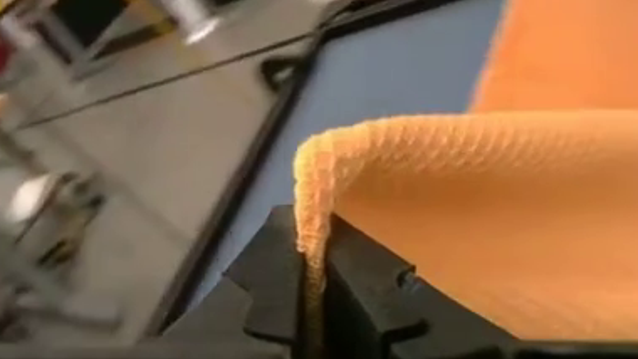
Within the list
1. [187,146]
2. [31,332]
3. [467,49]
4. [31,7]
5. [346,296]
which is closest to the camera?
[346,296]

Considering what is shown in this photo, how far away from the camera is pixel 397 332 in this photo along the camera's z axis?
62mm

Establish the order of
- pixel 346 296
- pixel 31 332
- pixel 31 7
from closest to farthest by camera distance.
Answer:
1. pixel 346 296
2. pixel 31 332
3. pixel 31 7

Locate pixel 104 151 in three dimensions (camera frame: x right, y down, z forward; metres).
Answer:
(-1.260, -0.161, 3.080)

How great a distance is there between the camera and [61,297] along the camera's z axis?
213.2cm

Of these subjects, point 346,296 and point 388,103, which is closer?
point 346,296

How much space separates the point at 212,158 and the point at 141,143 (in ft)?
2.51

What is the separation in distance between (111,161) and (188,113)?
52.6cm

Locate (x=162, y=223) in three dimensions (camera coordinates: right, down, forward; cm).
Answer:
(-65.5, 18.4, 222.3)

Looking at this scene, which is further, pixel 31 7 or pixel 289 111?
pixel 31 7

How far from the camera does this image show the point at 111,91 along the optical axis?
377.2cm

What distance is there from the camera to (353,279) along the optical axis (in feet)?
0.25

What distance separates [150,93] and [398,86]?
123.26 inches

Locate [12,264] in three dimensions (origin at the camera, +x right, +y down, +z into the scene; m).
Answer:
(-1.174, 0.327, 1.992)

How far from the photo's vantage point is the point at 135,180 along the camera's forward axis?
2.65 m

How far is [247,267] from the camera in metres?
0.07

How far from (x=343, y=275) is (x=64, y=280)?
8.253ft

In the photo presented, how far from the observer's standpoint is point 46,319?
6.948 feet

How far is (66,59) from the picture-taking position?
411.2cm

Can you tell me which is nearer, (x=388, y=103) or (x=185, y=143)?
(x=388, y=103)

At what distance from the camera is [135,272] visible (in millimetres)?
2070

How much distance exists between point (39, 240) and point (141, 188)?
542 mm

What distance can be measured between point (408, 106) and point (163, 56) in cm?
367.7
